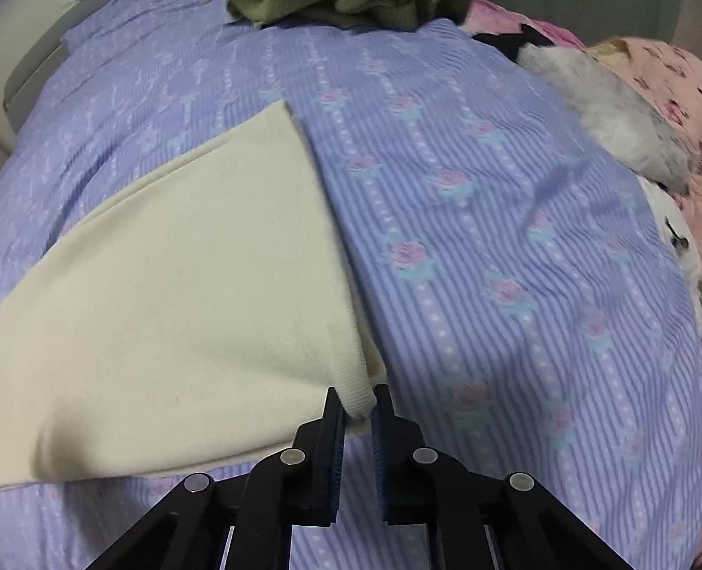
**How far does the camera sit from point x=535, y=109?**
8.7 inches

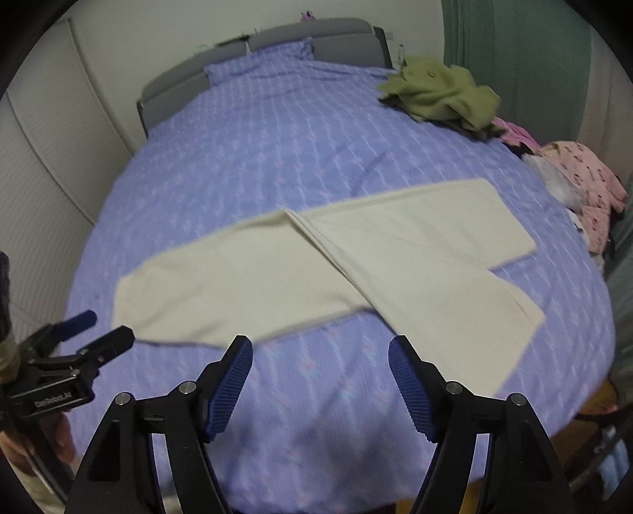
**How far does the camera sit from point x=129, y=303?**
17.3 inches

